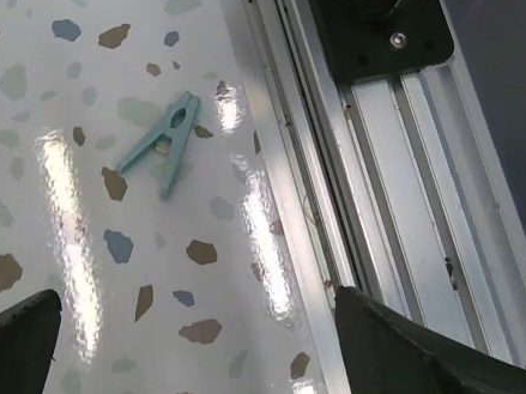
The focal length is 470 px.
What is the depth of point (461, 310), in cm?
24.5
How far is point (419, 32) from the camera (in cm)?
25.8
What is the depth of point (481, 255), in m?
0.250
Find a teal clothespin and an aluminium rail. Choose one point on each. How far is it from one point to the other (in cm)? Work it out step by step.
Teal clothespin: at (175, 153), depth ≈ 23.6 cm
Aluminium rail: at (398, 192), depth ≈ 25.3 cm
Offset across the image ≈ 12.0 cm
Depth offset = 25.3 - 23.6 = 1.7 cm
Distance = √(offset across the image² + depth offset²) = √(12.0² + 1.7²) = 12.1 cm
